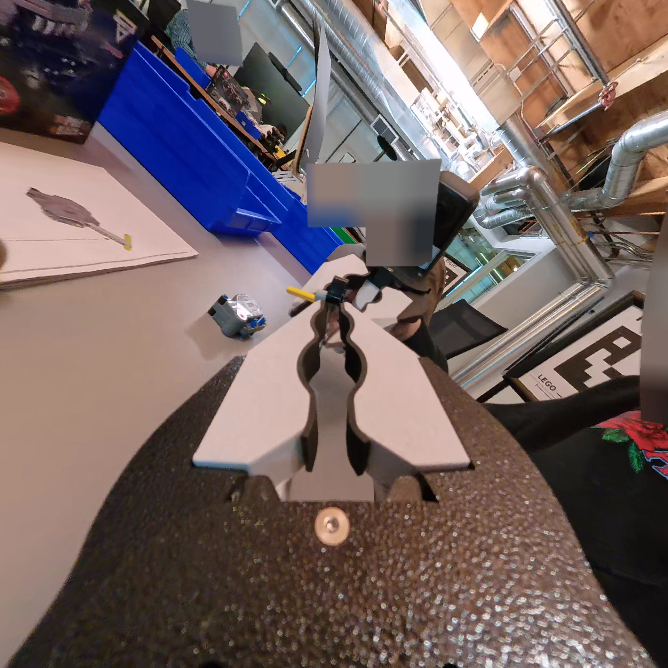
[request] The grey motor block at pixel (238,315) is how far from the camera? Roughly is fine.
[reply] Around 10 in
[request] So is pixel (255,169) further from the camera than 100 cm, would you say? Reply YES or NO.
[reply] NO
